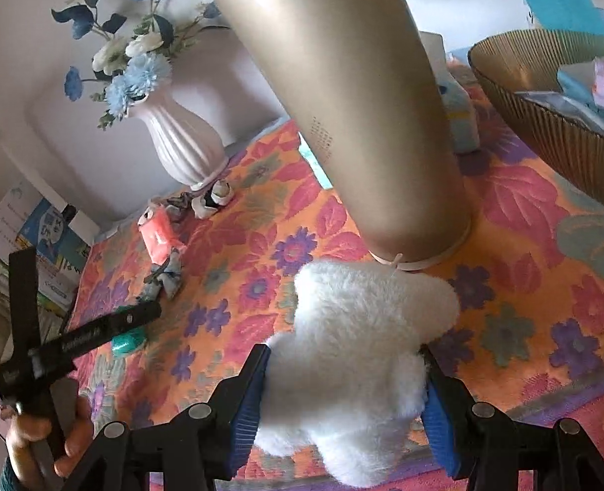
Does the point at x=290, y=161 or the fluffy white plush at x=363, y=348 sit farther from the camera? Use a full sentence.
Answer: Between the fluffy white plush at x=363, y=348 and the point at x=290, y=161, the one that lies farther from the camera is the point at x=290, y=161.
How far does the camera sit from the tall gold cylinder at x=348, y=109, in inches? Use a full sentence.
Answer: The distance between the lens and the tall gold cylinder at x=348, y=109 is 4.3 in.
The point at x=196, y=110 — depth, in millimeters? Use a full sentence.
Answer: The range from the camera to the point at x=196, y=110 is 482 mm.
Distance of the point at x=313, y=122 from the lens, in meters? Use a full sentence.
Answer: Seen from the camera, the point at x=313, y=122 lies at a depth of 0.123 m.
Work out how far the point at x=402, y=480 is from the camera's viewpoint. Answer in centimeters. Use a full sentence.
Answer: Relative to the camera, the point at x=402, y=480 sits at a depth of 9.9 cm.
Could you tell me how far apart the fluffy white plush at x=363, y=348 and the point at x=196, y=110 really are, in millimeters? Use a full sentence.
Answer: The estimated distance from the point at x=196, y=110 to the fluffy white plush at x=363, y=348 is 513 mm.
